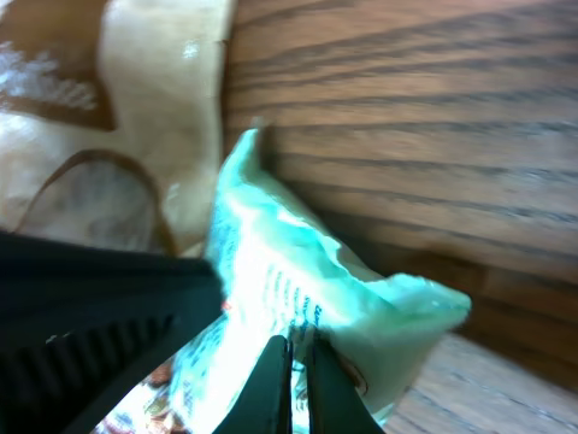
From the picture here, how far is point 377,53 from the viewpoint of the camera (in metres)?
0.09

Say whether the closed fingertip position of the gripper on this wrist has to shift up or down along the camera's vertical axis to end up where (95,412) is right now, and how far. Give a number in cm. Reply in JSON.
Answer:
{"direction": "down", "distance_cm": 2.1}

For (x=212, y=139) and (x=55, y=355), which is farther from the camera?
(x=212, y=139)

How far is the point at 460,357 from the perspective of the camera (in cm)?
9.4

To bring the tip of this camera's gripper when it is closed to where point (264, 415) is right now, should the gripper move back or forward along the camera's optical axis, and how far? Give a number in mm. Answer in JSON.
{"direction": "back", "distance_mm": 34}

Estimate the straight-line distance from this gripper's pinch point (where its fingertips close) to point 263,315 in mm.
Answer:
19

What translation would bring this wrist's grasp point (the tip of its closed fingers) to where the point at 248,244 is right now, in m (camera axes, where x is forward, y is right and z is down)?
(0.012, -0.016, -0.027)

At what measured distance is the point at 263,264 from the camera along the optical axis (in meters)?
0.10

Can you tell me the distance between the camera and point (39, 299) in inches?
3.64

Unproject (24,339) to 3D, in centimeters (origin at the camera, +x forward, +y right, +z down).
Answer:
(9.1, -5.9, 2.7)

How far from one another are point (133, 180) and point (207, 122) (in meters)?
0.04

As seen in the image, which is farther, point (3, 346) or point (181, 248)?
point (181, 248)

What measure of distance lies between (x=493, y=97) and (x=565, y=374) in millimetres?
61

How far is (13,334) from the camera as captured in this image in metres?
0.09

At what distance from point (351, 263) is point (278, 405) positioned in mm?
42

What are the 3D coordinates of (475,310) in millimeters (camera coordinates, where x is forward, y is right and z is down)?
(90, 44, 22)

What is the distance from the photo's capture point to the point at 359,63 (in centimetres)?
9.7

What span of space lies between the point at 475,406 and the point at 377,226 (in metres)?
0.05

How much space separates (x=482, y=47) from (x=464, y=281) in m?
0.05

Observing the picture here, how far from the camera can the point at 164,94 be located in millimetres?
131

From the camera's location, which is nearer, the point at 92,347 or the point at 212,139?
the point at 92,347

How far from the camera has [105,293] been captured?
102 millimetres

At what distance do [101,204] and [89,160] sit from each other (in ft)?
0.06

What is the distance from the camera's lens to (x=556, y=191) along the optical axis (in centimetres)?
7.4

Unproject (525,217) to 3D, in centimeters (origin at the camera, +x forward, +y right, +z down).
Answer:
(7.8, 5.0, 0.0)
